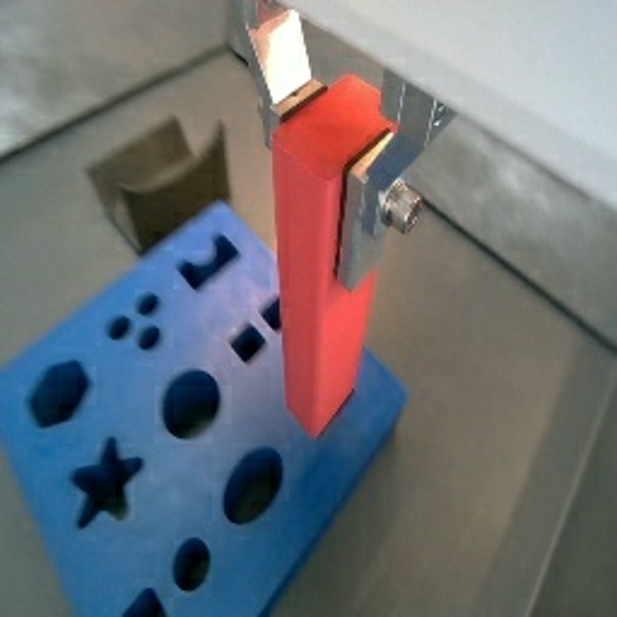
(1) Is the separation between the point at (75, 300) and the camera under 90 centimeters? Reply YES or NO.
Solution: YES.
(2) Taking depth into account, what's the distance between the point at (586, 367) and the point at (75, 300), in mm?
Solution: Approximately 508 millimeters.
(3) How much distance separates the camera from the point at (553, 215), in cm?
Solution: Somewhere near 40 centimeters.
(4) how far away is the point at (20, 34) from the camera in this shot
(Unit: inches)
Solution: It's roughly 18 inches from the lens.
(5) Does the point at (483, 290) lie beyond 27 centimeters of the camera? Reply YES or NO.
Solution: YES.
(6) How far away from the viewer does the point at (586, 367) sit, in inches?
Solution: About 14 inches.
